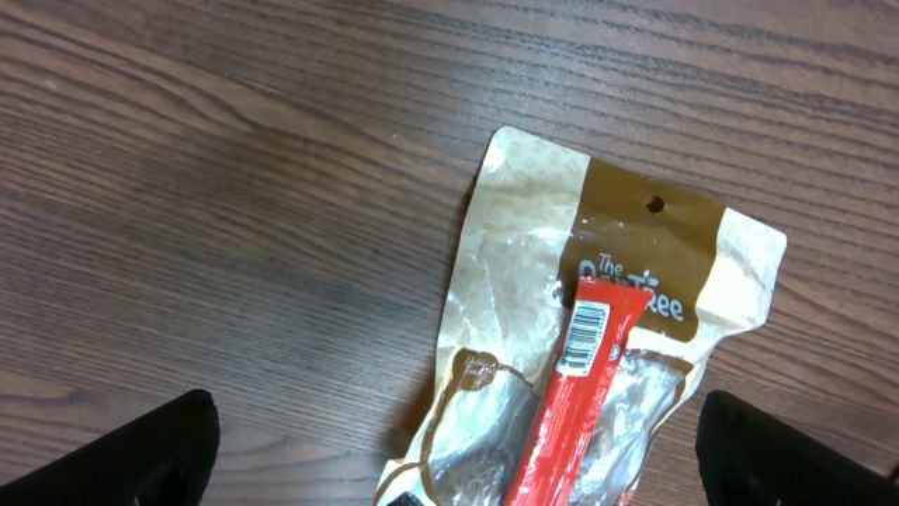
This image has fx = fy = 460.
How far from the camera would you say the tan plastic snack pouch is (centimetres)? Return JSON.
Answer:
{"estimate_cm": 19.9}
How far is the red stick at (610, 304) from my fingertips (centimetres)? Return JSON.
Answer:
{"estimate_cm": 11.7}
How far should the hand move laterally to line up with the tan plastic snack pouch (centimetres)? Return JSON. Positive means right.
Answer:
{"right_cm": 5.2}
